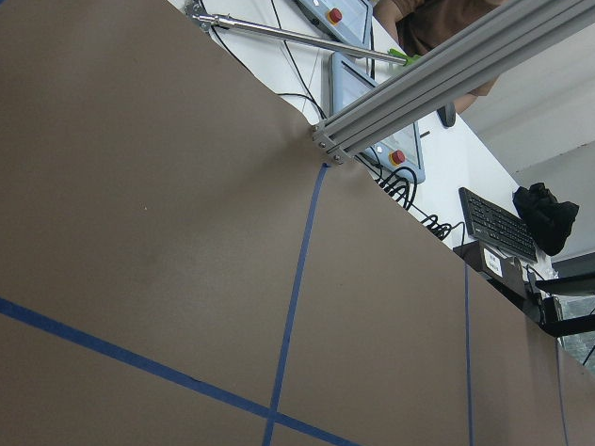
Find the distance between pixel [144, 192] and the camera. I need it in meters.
roughly 0.425 m
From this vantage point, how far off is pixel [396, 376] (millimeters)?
roughly 599 mm
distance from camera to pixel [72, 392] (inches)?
roughly 13.0 in
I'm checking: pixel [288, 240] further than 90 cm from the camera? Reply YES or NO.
NO
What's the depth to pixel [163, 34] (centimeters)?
roughly 50.6 cm
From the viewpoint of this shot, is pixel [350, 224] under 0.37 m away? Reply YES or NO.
NO
